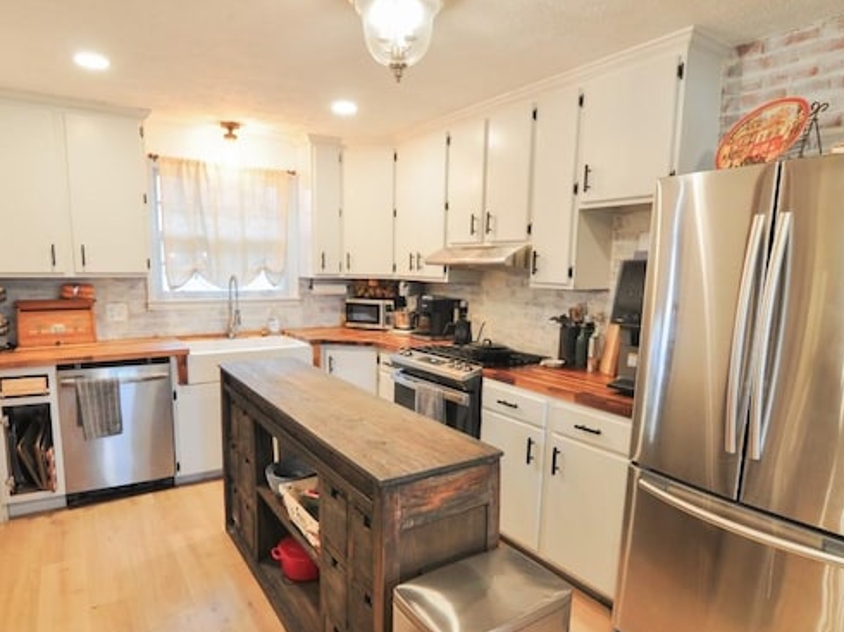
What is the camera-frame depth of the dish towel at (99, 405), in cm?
321.7
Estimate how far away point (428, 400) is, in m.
3.24
